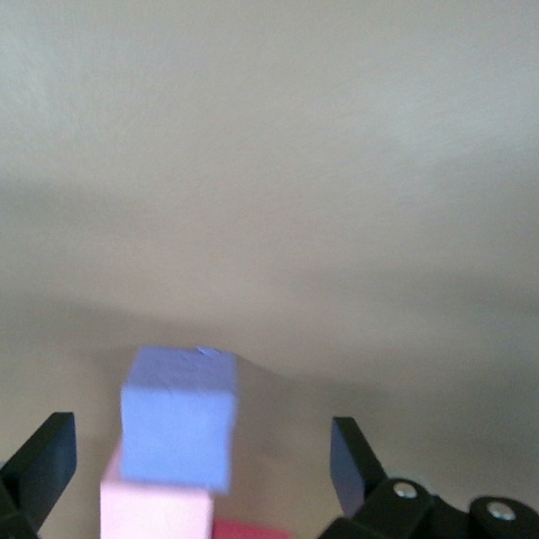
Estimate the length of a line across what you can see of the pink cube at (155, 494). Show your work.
True size ≈ 6.3 cm
Endpoints: (100, 494), (208, 494)
Apparent size = 208 − 100 = 108 px
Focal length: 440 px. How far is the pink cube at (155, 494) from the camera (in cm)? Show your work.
Distance = focal length × true size ÷ apparent size = 440 × 6.3 ÷ 108 = 25.7 cm
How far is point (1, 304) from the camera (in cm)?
28.8
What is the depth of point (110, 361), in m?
0.297
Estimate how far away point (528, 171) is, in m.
0.268
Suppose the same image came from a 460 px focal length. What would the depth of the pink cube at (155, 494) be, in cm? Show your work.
Distance = focal length × true size ÷ apparent size = 460 × 6.3 ÷ 108 = 26.8 cm
